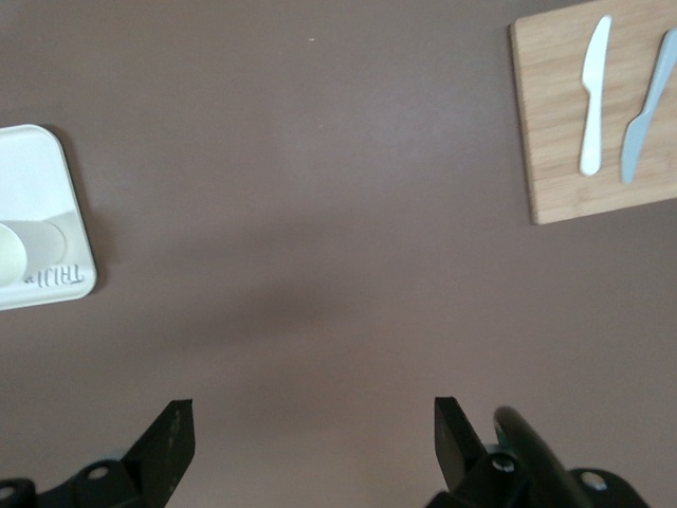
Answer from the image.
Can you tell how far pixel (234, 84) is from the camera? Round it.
49 centimeters
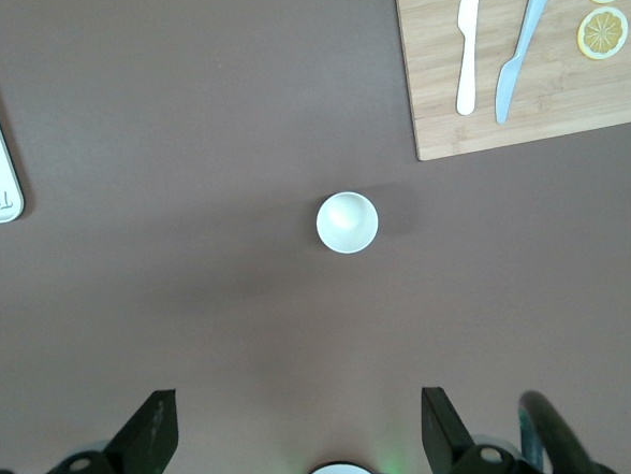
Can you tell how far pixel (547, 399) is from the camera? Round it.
65 centimeters
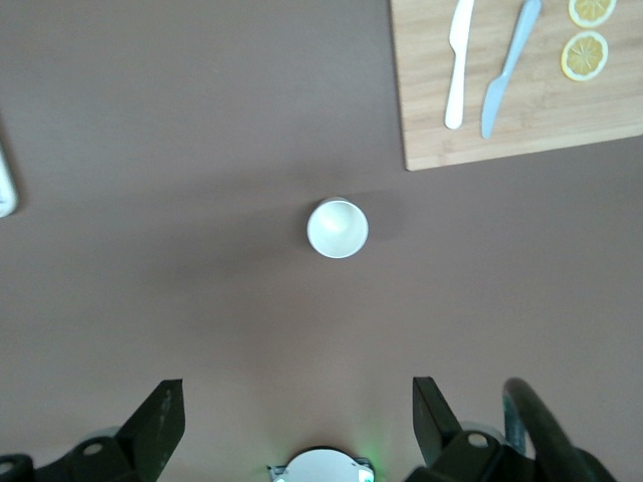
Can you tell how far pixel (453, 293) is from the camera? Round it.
62 centimeters
